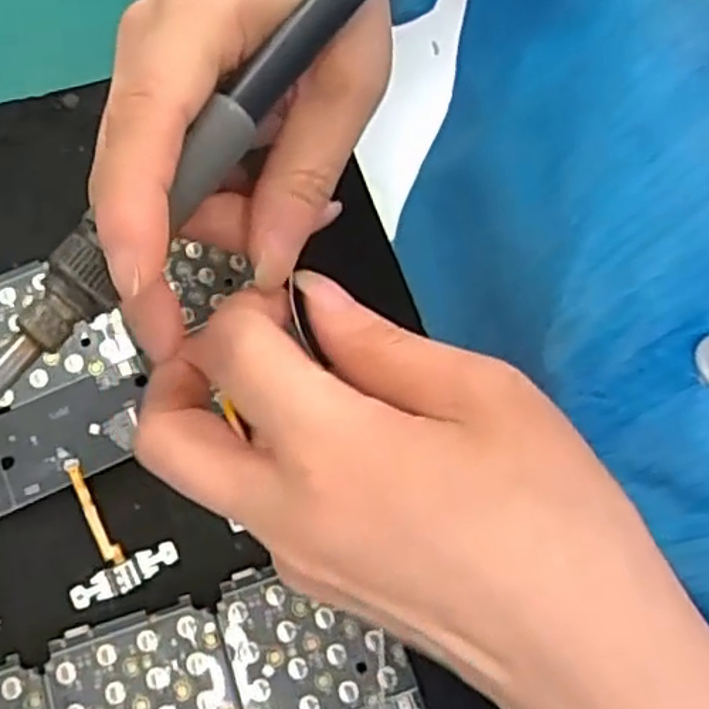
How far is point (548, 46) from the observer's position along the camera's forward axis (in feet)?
0.958

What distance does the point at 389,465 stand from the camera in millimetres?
180

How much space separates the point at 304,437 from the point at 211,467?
1.18 inches

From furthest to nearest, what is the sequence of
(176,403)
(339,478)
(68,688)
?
(68,688) → (176,403) → (339,478)

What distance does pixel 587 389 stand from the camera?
302 millimetres

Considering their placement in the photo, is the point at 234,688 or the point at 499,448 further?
the point at 234,688

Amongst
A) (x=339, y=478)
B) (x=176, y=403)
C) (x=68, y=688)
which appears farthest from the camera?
(x=68, y=688)

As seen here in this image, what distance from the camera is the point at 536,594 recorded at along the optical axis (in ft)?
0.601

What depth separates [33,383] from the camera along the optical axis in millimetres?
272

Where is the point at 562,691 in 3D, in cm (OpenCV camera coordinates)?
(4.3, 7.1, 19.2)

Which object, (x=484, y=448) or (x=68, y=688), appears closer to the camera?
(x=484, y=448)

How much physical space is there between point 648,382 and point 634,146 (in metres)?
0.076

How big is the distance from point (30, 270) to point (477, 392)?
17.4 centimetres

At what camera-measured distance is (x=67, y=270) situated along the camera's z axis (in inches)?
6.95

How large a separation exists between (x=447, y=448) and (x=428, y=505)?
1.3cm

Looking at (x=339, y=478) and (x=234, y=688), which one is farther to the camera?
(x=234, y=688)

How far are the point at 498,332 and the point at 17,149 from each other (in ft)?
0.683

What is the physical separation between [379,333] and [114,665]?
0.452 ft

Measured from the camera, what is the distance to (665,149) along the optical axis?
0.854 feet

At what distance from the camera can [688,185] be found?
0.257 m

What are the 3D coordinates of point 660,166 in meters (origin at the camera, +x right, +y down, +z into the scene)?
(0.094, -0.060, 0.263)

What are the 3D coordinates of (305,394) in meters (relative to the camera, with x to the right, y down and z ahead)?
(-0.012, 0.009, 0.186)

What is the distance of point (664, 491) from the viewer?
28.1 cm
